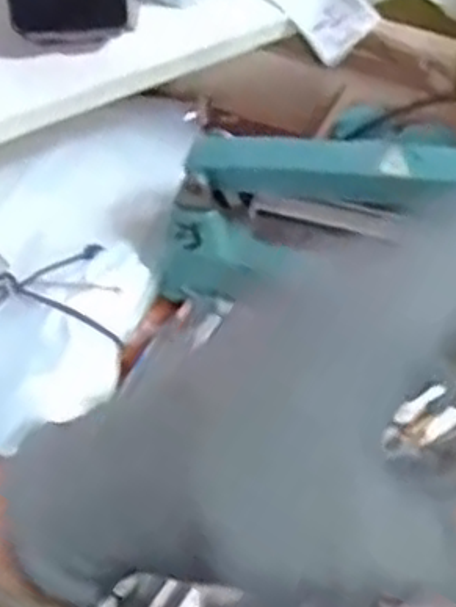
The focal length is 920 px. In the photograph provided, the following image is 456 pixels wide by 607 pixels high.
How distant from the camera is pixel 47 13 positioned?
0.61 meters

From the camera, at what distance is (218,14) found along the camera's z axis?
25.38 inches

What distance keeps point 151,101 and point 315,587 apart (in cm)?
56.6

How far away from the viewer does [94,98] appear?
0.64 meters

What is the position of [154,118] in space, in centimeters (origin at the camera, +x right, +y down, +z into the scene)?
(-5.7, -14.2, 72.0)

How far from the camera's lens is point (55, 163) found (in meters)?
0.68

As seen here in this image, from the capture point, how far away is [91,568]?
8.88 inches

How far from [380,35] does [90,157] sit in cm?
22.7

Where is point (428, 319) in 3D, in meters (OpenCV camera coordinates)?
(0.046, 0.004, 0.212)

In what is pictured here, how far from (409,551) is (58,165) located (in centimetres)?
53.1

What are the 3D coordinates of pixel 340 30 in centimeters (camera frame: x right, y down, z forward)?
(7.9, -19.0, 65.2)

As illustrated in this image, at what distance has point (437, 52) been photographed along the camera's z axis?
64.4 centimetres

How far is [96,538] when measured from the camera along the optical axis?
223 mm

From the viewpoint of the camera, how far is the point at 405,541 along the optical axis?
0.20 m

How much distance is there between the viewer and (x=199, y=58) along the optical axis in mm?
646
